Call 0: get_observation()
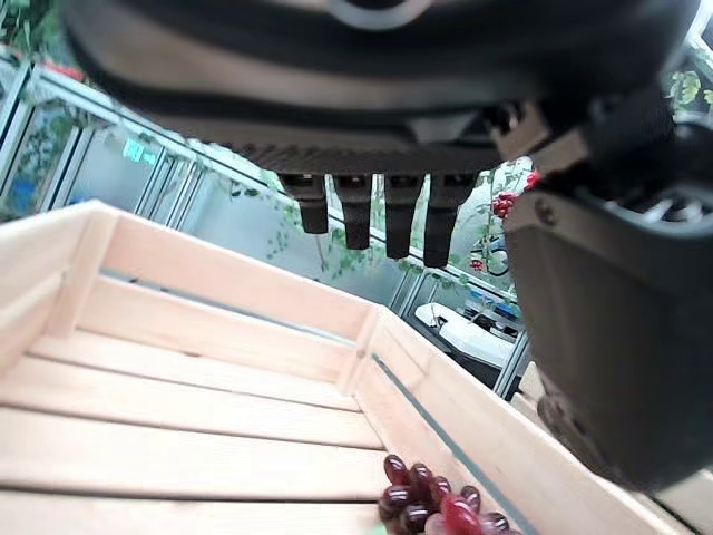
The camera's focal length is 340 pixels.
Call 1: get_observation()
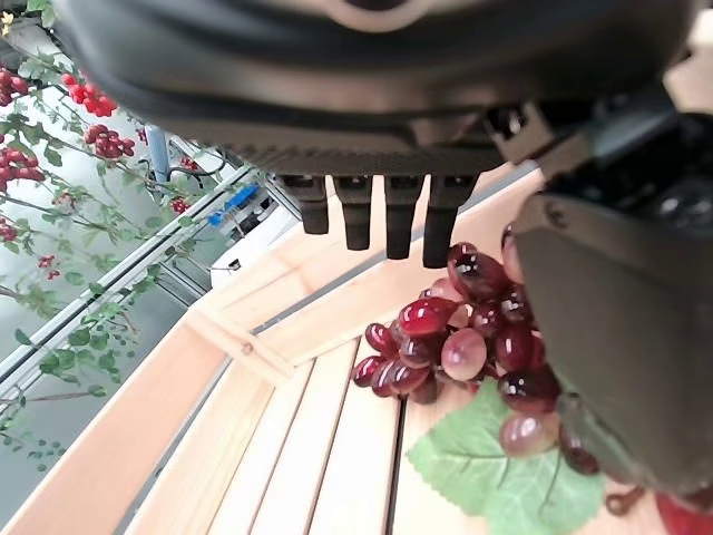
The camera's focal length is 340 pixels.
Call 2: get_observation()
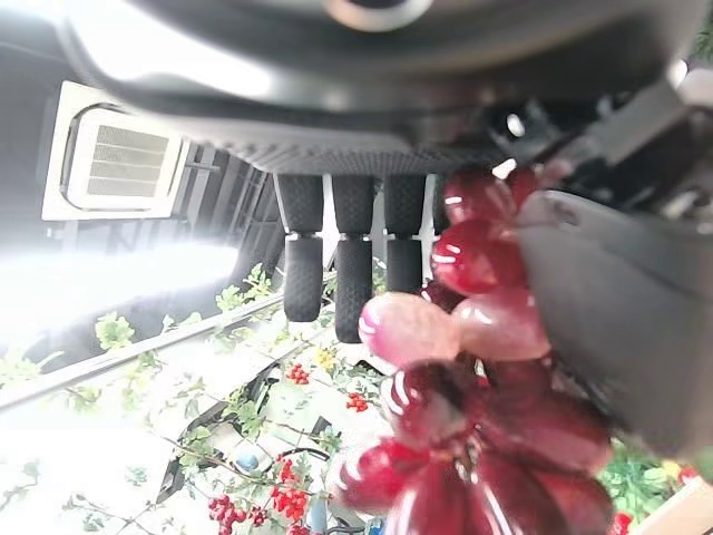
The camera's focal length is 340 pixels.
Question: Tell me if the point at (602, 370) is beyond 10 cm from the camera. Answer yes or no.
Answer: no

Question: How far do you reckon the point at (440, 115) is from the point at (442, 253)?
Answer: The actual distance between the point at (440, 115) and the point at (442, 253) is close to 4.2 cm.

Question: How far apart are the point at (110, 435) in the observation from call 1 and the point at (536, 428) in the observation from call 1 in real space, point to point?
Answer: Between the point at (110, 435) in the observation from call 1 and the point at (536, 428) in the observation from call 1, the distance is 35.0 cm.

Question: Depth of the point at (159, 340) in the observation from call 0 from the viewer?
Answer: By my estimate, the point at (159, 340) in the observation from call 0 is 37.0 cm from the camera.

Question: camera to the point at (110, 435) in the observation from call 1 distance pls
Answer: The point at (110, 435) in the observation from call 1 sits 30.2 cm from the camera.

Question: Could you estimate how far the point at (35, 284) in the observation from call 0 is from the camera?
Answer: The z-distance from the camera to the point at (35, 284) in the observation from call 0 is 27.0 cm.

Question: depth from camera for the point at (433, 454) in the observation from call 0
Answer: Along the camera's viewing axis, the point at (433, 454) in the observation from call 0 is 31.3 cm out.

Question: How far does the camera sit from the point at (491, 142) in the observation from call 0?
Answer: By my estimate, the point at (491, 142) in the observation from call 0 is 6.3 cm from the camera.

